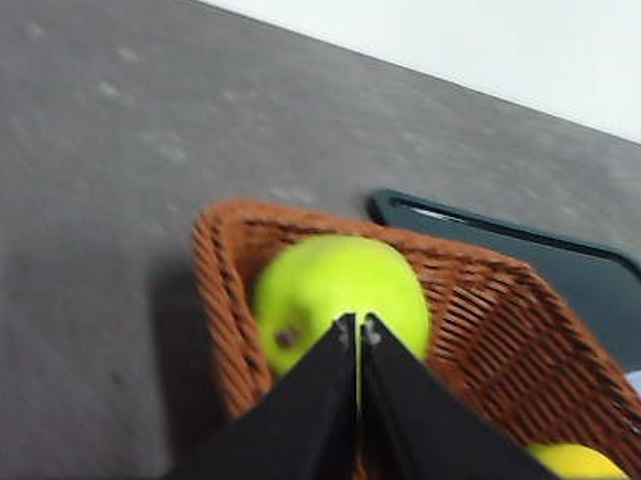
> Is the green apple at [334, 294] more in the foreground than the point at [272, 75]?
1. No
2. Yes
2.
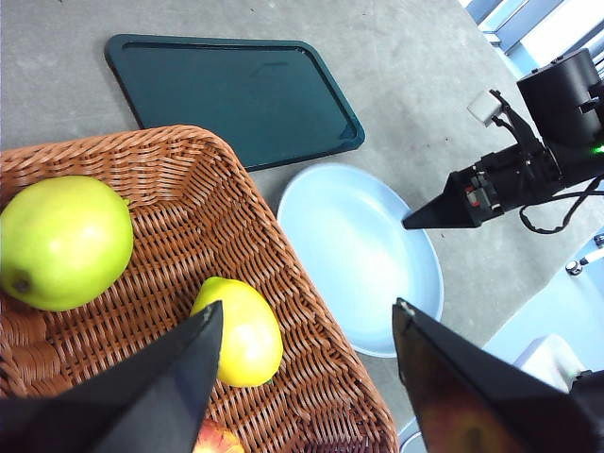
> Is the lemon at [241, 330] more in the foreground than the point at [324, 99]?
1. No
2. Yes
2.
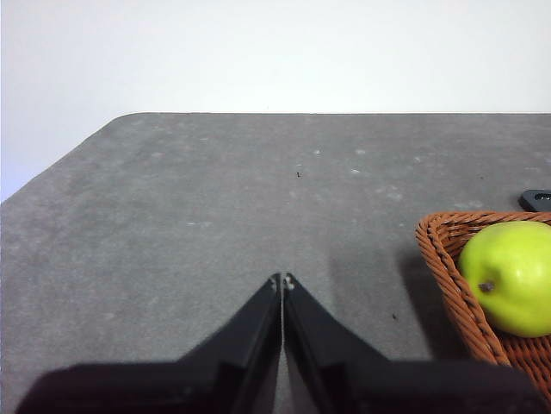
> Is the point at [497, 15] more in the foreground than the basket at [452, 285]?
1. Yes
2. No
2.
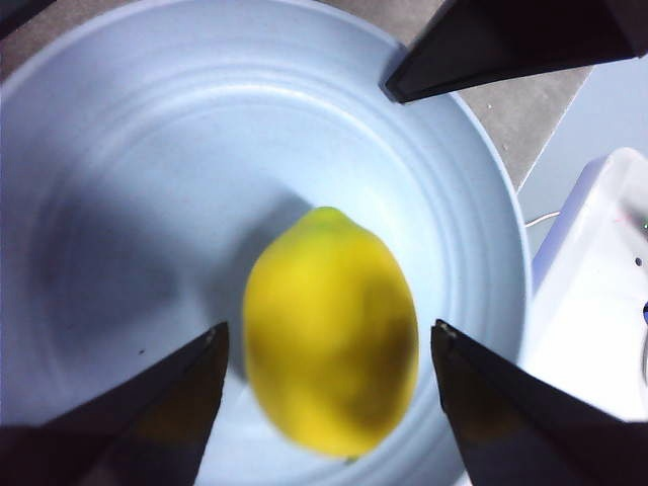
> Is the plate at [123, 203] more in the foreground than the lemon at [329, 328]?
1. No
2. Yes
1.
